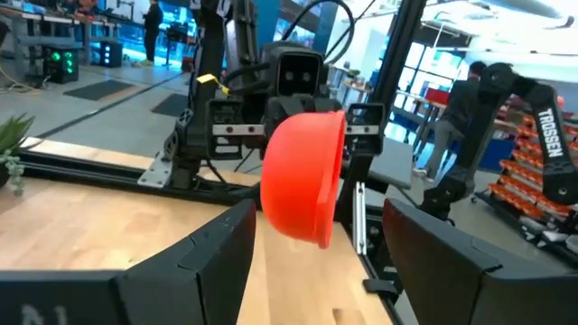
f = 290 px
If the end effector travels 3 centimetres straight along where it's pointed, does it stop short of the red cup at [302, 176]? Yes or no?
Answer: No.
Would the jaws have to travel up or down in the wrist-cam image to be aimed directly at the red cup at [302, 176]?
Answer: Up.
